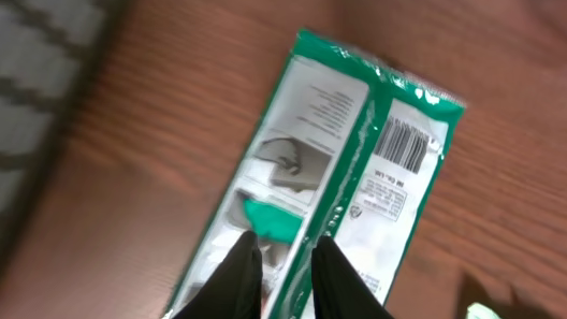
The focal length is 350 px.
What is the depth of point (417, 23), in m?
0.287
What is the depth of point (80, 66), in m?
0.228
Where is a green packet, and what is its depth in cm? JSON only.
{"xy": [336, 171], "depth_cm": 24.7}
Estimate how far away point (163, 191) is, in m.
0.250
